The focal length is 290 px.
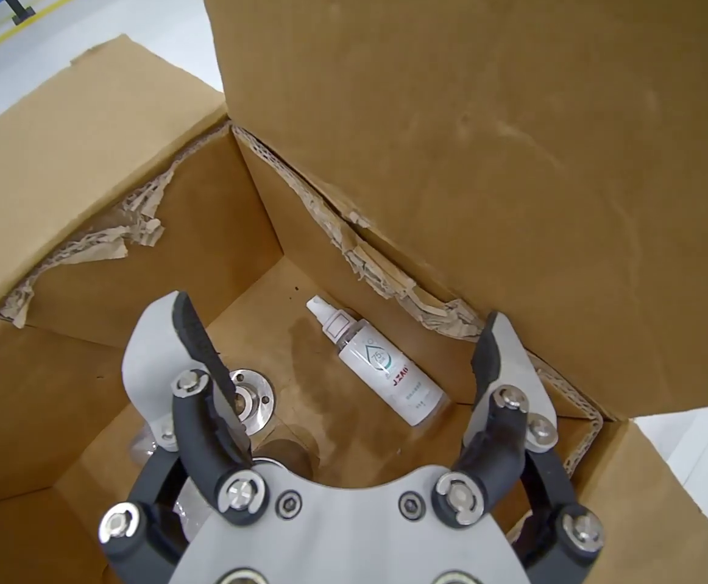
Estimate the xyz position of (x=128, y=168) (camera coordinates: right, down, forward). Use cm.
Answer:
(-11.8, -6.5, 14.7)

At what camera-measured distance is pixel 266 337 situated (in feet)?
0.927

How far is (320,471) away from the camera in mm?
244

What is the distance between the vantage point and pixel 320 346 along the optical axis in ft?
0.922

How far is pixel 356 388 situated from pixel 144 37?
6.652 feet

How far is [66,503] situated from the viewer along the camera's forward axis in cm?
22.5

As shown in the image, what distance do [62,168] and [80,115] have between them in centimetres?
3.9

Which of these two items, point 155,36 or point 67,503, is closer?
point 67,503

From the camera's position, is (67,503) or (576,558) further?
(67,503)

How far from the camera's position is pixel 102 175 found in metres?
0.144

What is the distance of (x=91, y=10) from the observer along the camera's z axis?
1.431 metres

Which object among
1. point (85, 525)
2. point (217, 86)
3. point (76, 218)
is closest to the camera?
point (76, 218)

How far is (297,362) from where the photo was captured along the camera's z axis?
0.905 feet

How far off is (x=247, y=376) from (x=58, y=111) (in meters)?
0.224

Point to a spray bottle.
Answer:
(384, 371)

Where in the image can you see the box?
(458, 126)

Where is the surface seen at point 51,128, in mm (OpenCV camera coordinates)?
(-174, -95, 153)

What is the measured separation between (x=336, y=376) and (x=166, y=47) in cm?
186.2

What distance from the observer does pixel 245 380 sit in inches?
10.09
